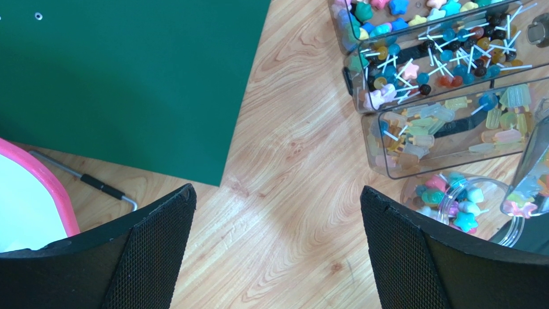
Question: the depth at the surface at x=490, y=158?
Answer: 38.3 centimeters

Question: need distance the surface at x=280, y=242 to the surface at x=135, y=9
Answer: 33.5 centimeters

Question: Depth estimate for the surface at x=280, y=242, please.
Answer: 38.6 centimeters

